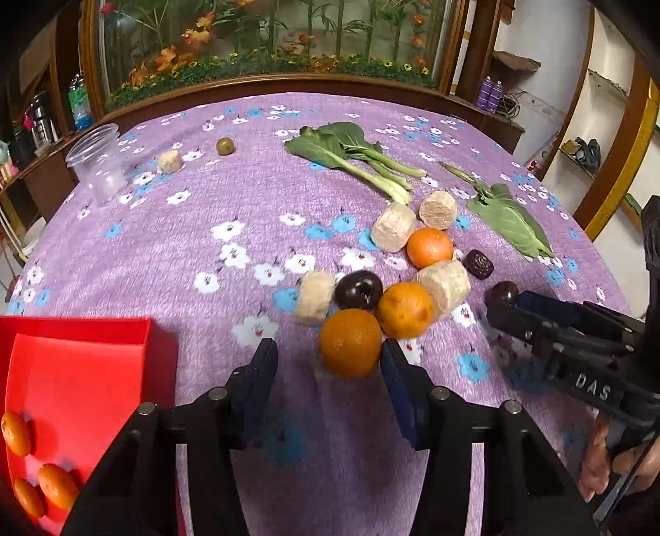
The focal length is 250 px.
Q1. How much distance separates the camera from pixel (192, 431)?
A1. Close to 0.056 metres.

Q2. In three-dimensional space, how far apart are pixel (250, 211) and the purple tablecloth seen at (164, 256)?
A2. Best guess: 0.083 metres.

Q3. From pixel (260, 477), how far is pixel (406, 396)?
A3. ~0.084 metres

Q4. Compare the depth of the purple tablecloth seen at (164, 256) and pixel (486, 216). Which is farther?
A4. Looks like pixel (486, 216).

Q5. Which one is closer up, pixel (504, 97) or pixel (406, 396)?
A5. Pixel (406, 396) is closer.

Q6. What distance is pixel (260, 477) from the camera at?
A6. Approximately 0.093 metres.

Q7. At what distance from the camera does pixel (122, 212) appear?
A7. 0.198 metres.

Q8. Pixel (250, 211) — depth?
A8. 0.208 metres.

